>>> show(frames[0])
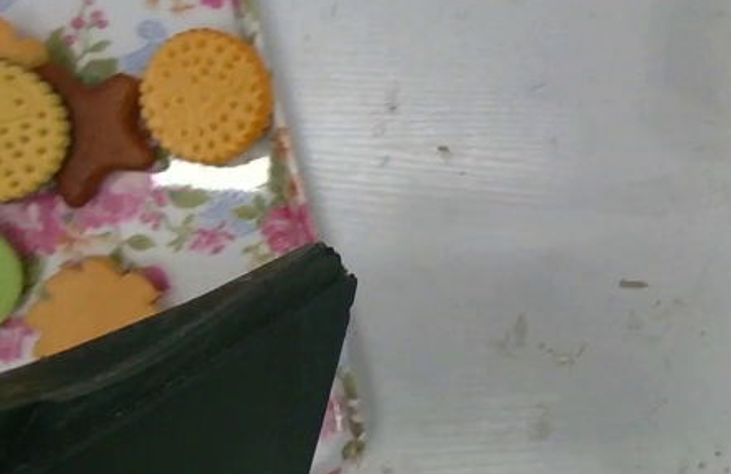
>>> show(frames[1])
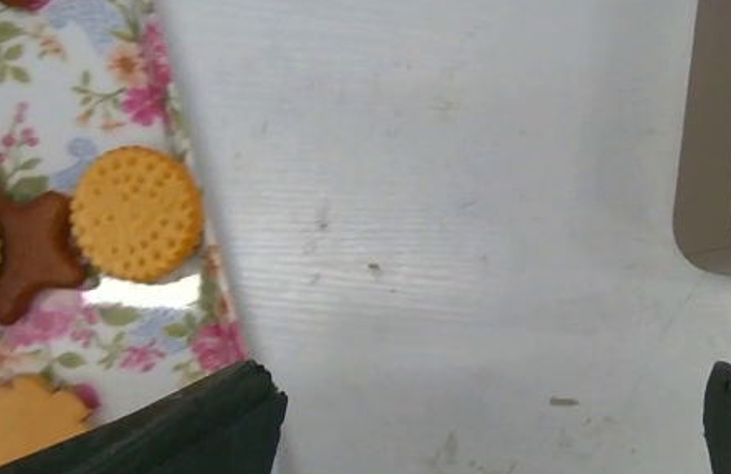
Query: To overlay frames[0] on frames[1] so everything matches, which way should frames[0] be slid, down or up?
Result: down
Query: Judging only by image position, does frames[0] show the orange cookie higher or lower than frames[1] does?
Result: higher
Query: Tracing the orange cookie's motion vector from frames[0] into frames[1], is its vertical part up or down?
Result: down
